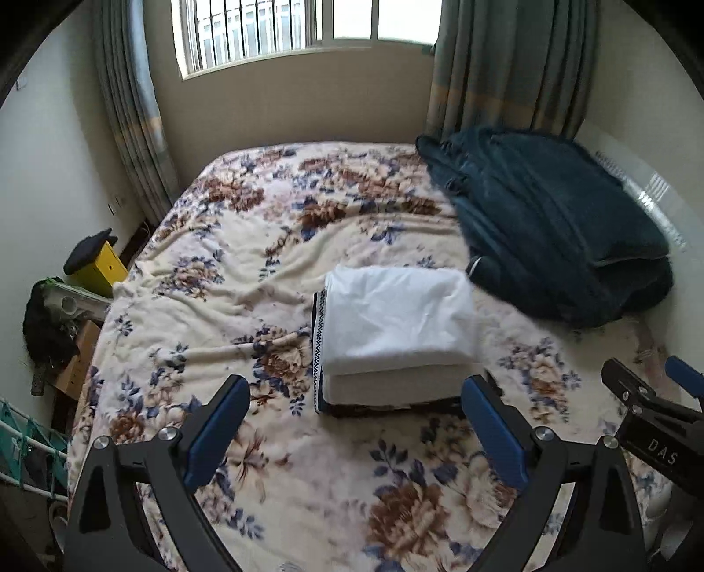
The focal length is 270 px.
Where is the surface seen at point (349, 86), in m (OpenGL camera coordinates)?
(-0.019, 1.033, -0.998)

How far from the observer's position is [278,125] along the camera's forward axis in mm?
1160

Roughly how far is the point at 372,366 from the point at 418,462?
0.568 feet

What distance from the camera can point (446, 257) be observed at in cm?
67.2

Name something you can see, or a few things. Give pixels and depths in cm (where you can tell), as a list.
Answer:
- floral bedspread (273, 247): 68.5 cm
- folded garment (398, 308)

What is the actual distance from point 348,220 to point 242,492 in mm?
709

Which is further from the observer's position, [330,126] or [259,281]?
[330,126]

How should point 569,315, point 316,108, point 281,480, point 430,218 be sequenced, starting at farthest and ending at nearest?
point 316,108 → point 430,218 → point 569,315 → point 281,480

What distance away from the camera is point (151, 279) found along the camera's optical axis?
2.026 feet

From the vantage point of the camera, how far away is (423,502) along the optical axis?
0.294 metres

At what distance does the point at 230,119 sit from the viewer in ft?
3.623

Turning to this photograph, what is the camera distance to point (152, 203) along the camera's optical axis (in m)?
1.323

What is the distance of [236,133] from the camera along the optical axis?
1.176 metres

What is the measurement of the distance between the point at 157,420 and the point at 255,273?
416mm

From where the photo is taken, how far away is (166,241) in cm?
71.3

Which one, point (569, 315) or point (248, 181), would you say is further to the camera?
point (248, 181)

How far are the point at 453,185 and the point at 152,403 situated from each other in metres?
1.023

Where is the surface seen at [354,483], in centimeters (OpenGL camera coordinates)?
(0.2, -26.2, -31.4)
